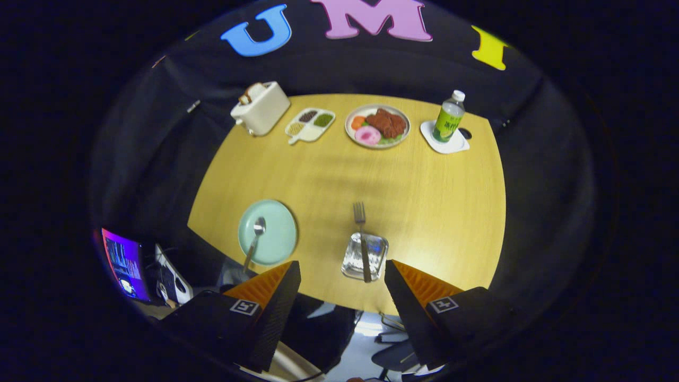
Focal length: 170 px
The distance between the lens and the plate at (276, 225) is 46 centimeters.
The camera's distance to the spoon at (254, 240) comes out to 45 centimeters.
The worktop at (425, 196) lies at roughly 41 centimeters from the camera.
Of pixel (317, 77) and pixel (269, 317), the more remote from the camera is pixel (317, 77).
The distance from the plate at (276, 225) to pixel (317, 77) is 68 centimeters.
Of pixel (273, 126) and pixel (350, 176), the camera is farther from pixel (273, 126).
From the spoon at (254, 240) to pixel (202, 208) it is 36 centimeters.
